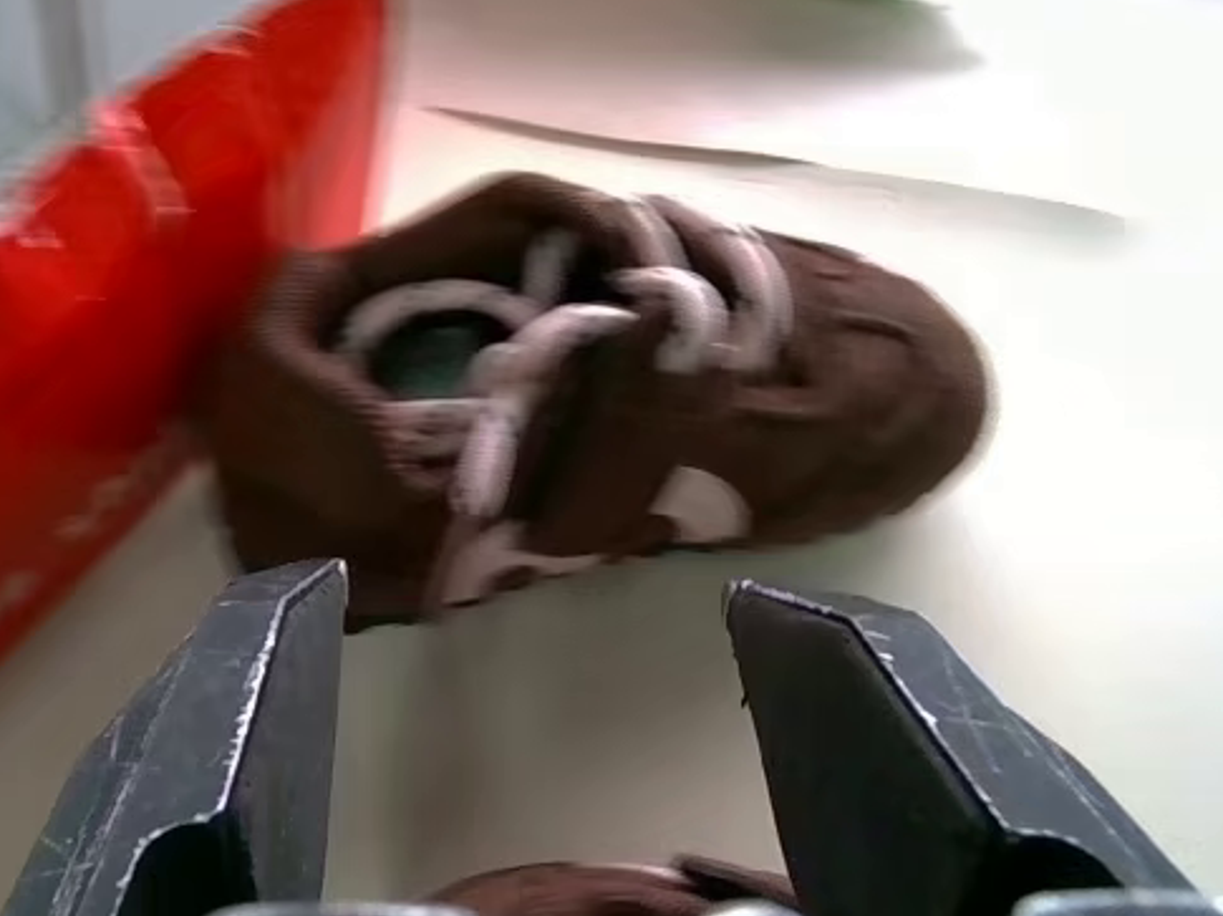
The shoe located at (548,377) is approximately 5.8 centimetres in width.
